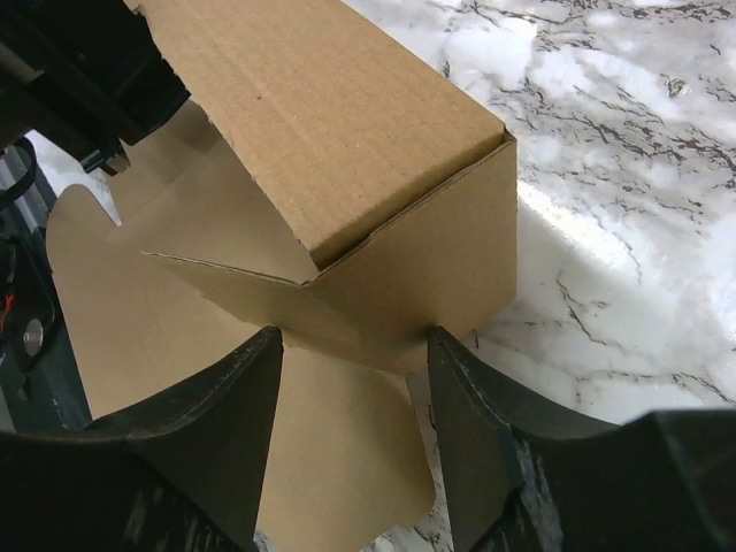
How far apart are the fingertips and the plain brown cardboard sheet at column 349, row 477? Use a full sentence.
The plain brown cardboard sheet at column 349, row 477 lies roughly 82 millimeters from the fingertips.
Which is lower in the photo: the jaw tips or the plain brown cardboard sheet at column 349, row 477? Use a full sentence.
In the photo, the plain brown cardboard sheet at column 349, row 477 appears lower than the jaw tips.
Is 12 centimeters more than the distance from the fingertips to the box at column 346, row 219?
yes
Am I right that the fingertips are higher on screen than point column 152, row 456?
Yes.
